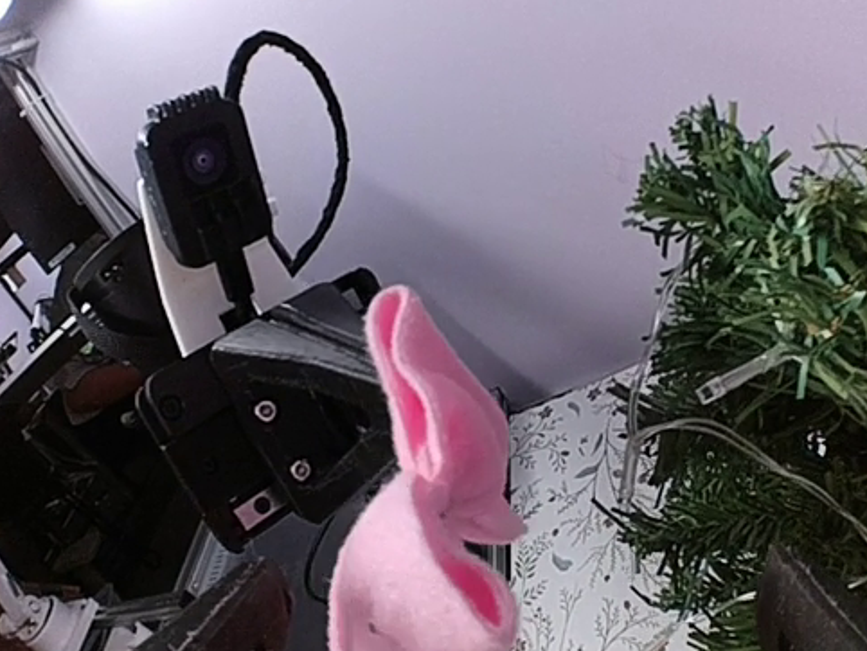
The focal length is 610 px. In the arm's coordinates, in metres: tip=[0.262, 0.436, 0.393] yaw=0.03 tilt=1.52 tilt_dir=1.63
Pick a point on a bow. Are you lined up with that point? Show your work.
Bow: at (420, 574)
Where the gripper would land if it went straight down: (519, 596)
Error right in the picture: about -0.009 m
Error up in the picture: about -0.002 m
Picture right, in the arm's axes = (cos(yaw), sin(yaw)) = (cos(0.03), sin(0.03)) = (1.000, 0.030)
Picture up, in the arm's axes = (-sin(yaw), cos(yaw)) = (-0.030, 1.000)
Move = error right * picture right + error up * picture up = -0.009 * (1.000, 0.030) + (-0.002) * (-0.030, 1.000) = (-0.009, -0.002) m
Target = tip + move = (0.262, 0.436) + (-0.009, -0.002) = (0.253, 0.434) m
Distance to move = sqrt((-0.009)^2 + (-0.002)^2) = 0.009 m
Lined up (within 0.02 m)? 0.009 < 0.02, so yes
